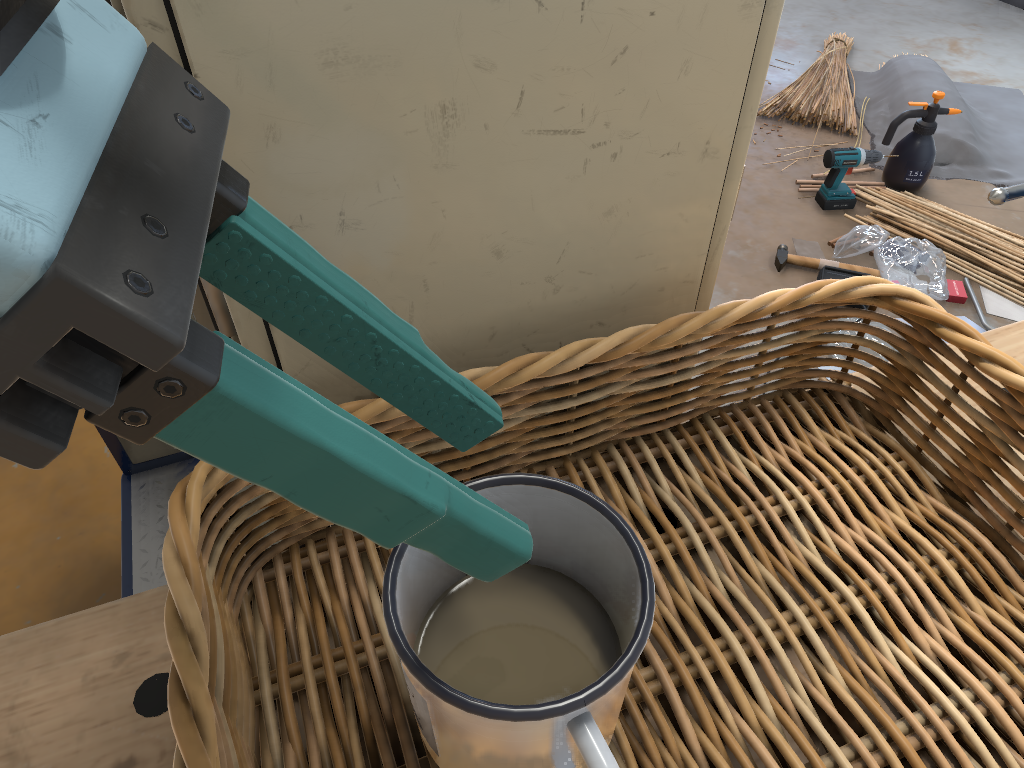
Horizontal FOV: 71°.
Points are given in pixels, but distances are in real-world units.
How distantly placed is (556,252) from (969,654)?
0.816 ft

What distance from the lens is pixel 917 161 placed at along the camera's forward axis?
223.5cm

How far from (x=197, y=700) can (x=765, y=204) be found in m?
2.329

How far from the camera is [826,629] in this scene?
0.311 m

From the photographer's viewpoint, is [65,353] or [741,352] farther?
[741,352]

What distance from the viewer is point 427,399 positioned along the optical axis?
20.6 cm

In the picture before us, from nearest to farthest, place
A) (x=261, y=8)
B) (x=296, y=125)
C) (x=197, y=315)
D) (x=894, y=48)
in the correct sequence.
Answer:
(x=261, y=8) → (x=296, y=125) → (x=197, y=315) → (x=894, y=48)

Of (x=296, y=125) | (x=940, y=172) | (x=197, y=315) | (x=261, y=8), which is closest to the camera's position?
(x=261, y=8)

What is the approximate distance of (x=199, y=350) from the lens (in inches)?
4.77

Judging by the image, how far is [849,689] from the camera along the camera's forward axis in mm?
305

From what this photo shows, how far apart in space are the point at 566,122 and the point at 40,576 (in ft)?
4.721

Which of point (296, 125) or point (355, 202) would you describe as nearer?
point (296, 125)

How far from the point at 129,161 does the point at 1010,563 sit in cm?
40.1

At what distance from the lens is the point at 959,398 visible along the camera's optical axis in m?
0.346

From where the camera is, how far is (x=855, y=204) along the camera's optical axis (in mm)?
2232

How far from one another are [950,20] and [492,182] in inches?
163.78

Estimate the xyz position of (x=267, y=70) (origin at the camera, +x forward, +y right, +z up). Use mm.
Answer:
(243, -82, 106)

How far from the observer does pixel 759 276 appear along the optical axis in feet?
6.537

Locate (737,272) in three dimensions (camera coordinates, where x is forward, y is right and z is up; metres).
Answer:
(2.006, 0.628, 0.311)

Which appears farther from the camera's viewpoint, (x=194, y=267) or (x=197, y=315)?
(x=197, y=315)

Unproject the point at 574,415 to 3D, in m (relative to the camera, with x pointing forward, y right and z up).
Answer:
(0.351, 0.030, -0.015)

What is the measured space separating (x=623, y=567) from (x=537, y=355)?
11.1cm

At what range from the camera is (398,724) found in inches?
11.14
